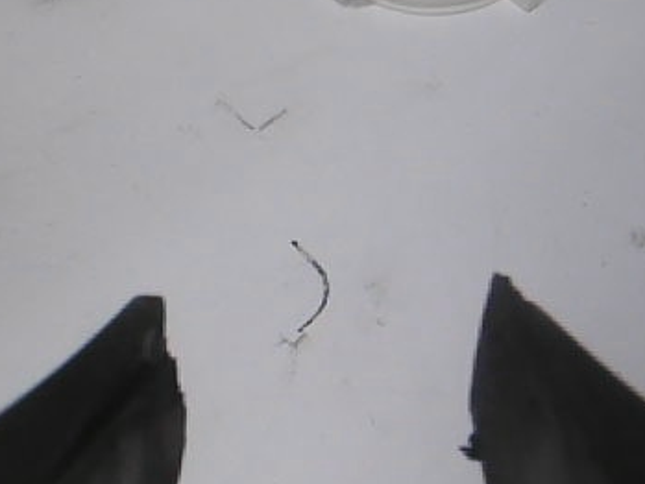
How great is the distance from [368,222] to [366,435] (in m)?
0.09

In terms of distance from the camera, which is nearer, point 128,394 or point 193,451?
point 128,394

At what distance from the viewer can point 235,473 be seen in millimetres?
354

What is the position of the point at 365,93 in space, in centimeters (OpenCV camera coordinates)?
(2.1, -7.2, 43.2)

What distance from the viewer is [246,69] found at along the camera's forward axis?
1.448 ft

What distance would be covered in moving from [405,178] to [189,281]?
10.6 centimetres

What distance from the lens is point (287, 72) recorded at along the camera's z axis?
0.44m

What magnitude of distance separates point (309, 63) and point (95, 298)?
0.15 metres

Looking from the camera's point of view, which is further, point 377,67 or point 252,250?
point 377,67

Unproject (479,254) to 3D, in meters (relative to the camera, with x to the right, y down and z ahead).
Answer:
(0.067, 0.005, 0.390)

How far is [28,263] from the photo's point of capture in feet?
1.31

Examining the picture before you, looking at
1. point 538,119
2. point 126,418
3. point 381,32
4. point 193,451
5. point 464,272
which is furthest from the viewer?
point 381,32

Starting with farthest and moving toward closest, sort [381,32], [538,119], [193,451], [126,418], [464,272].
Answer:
[381,32], [538,119], [464,272], [193,451], [126,418]

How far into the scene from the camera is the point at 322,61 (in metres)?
0.44

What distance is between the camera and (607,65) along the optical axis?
43.2 centimetres

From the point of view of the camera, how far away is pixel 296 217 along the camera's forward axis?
15.86 inches

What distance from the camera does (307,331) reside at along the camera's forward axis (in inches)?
14.88

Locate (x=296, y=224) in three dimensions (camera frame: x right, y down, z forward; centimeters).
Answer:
(-1.1, -0.8, 40.1)

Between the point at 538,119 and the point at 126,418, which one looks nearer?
the point at 126,418

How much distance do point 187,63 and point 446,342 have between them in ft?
0.62

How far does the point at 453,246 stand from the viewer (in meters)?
0.39

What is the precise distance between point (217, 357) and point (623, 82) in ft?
0.75

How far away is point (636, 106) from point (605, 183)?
0.05m
